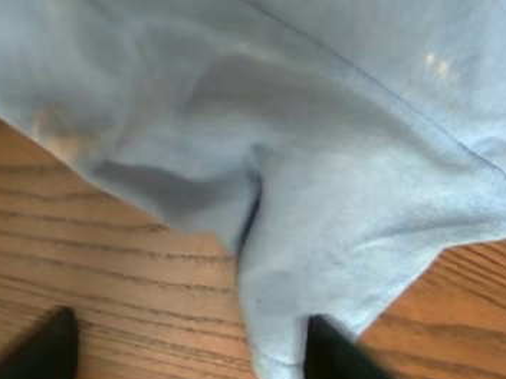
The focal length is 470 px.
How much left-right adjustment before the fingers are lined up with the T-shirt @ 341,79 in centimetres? 4.6 centimetres right
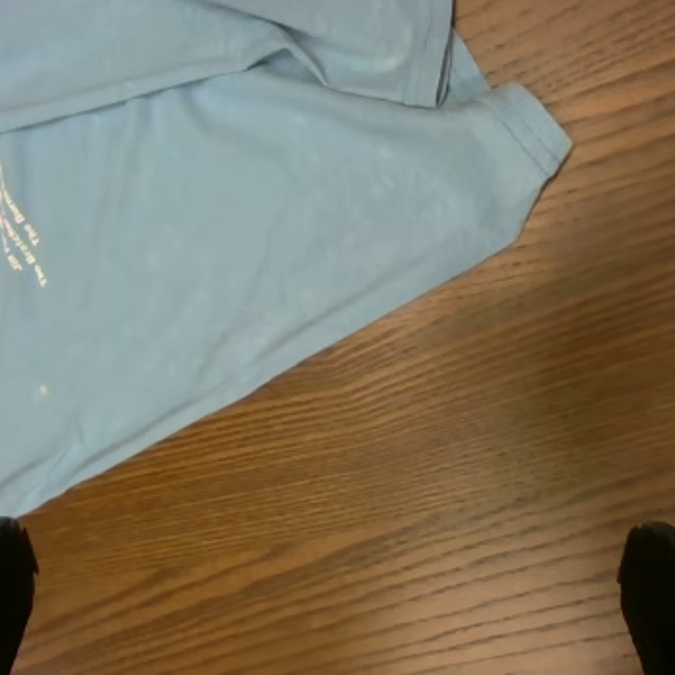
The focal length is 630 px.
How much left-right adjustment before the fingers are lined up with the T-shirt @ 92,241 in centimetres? 12.5 centimetres left
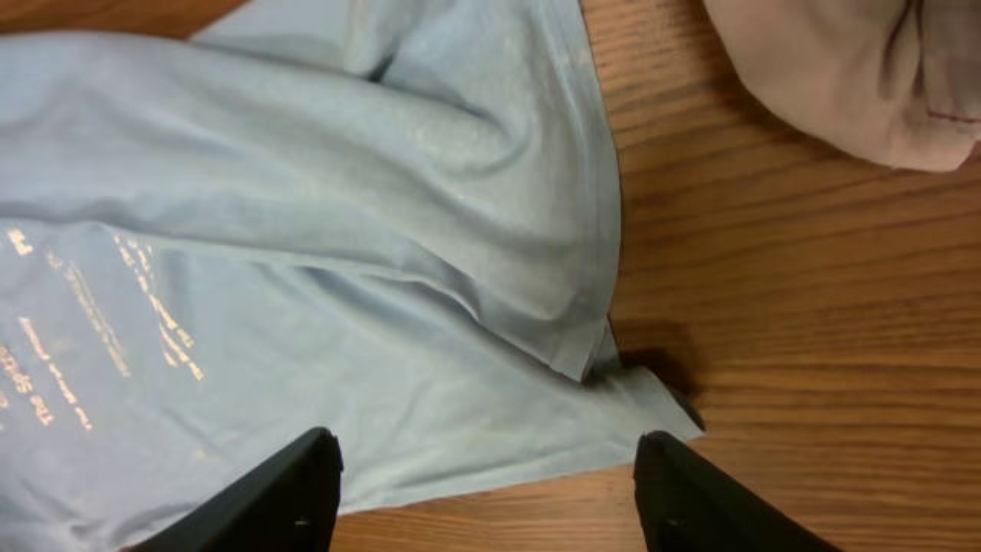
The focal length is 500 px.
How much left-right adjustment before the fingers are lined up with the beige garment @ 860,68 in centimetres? 10.5 centimetres right
